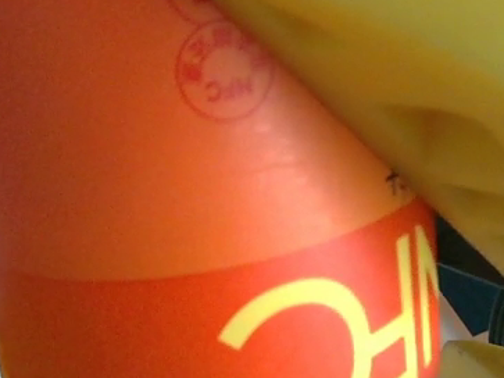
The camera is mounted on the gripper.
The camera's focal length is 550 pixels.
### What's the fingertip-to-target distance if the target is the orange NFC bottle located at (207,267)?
1.8 in

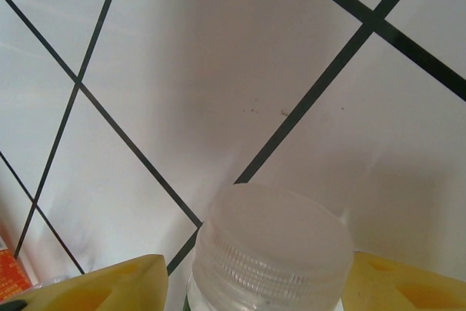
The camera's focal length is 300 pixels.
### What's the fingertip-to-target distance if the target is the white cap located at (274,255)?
1.1 in

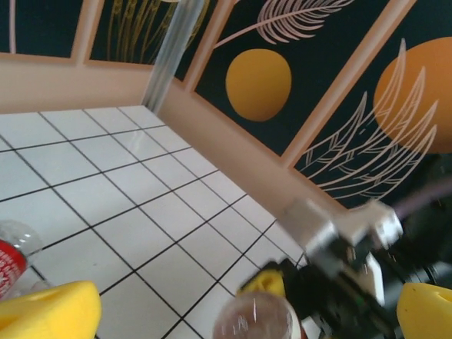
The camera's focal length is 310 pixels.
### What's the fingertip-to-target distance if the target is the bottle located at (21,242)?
14.4 in

